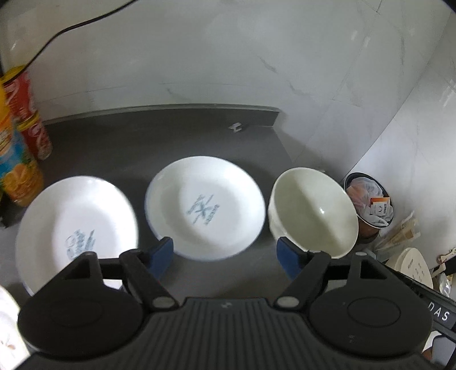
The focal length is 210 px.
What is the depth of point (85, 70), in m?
0.27
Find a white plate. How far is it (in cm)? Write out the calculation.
Location: (203, 202)
Edge pixels: (160, 171), (250, 244)
Span in the image = sqrt((250 - 160)^2 + (244 - 171)^2) = 116 px
Actual span ≈ 17.4 cm
Depth = focal length * actual span / span in the image = 210 * 17.4 / 116 = 31.5 cm
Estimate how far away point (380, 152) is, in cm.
71.4
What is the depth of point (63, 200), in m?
0.26
